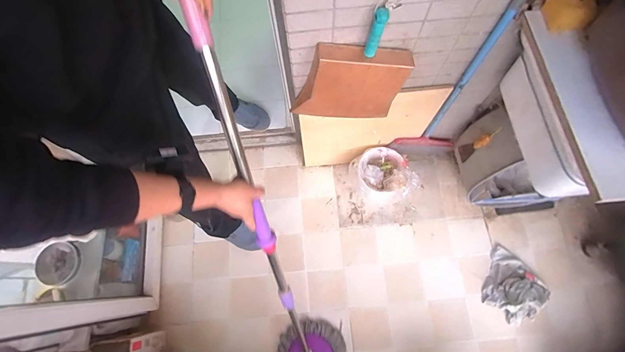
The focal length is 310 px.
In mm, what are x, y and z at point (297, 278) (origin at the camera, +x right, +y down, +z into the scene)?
(-59, 396, 1204)

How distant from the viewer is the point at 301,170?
4.411 ft

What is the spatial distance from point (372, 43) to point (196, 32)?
0.373 m

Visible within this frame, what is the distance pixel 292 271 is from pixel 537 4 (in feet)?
3.472

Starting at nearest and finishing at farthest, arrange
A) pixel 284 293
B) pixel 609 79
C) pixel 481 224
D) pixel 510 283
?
pixel 609 79
pixel 284 293
pixel 510 283
pixel 481 224

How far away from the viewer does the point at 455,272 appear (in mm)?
1198

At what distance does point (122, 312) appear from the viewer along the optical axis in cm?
100.3

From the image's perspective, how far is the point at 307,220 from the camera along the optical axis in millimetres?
1288

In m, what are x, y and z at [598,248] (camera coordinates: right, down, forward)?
(1.050, 0.267, 1.149)

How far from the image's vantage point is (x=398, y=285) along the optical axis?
117.8 cm

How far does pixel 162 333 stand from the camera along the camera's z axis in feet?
3.725

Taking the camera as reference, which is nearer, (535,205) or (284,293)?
(284,293)

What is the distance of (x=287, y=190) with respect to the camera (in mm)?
1370

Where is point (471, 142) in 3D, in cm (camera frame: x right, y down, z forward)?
(52.1, -10.8, 102.5)

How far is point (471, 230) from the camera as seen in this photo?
1251 millimetres

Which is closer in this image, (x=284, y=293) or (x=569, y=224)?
(x=284, y=293)

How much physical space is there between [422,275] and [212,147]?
3.372ft

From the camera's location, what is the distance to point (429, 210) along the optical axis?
4.208 feet

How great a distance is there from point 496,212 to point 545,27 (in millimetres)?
839

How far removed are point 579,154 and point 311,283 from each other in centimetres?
93.1

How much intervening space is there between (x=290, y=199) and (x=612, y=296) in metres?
1.197

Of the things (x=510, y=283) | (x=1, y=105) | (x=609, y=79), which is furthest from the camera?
(x=510, y=283)

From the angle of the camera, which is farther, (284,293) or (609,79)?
(284,293)
